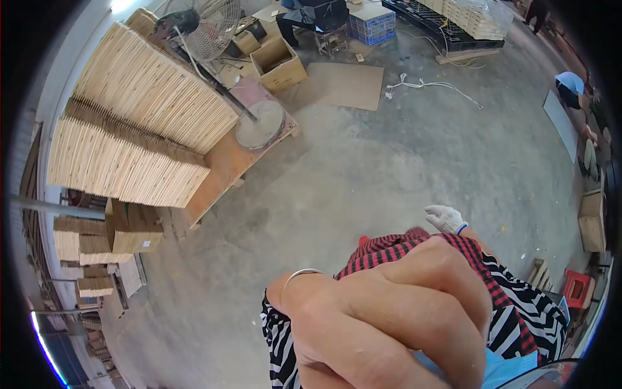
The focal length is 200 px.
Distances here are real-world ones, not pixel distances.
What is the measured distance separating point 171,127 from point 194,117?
0.645 ft

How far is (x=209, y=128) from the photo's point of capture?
137.8 cm

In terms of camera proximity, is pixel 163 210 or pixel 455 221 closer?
pixel 455 221

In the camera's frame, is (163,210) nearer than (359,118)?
No

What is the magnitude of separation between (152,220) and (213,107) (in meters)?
1.70

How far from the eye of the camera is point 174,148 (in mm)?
1229

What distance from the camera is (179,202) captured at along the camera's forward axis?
58.71 inches

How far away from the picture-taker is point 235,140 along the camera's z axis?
4.805 feet

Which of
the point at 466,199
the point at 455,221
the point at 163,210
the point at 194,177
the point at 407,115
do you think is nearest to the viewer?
the point at 455,221

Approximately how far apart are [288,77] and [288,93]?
164mm

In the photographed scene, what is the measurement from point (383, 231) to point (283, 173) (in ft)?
2.77

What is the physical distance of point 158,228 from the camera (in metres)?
1.84

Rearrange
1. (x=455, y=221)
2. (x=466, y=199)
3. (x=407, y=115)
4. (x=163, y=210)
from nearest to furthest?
1. (x=455, y=221)
2. (x=466, y=199)
3. (x=407, y=115)
4. (x=163, y=210)

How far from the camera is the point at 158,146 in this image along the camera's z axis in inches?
40.96

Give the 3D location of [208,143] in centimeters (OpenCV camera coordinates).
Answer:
(-91.4, -53.8, 147.0)

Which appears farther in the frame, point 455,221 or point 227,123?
point 227,123

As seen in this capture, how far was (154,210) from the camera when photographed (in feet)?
6.24

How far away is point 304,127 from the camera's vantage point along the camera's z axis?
1502 millimetres

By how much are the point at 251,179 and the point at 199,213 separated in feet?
1.94

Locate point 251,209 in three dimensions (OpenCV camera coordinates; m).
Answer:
(-0.502, 0.024, 1.508)

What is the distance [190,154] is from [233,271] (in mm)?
1046

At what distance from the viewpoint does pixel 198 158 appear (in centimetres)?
147.8

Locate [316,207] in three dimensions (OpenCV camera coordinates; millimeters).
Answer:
(3, 7, 1395)
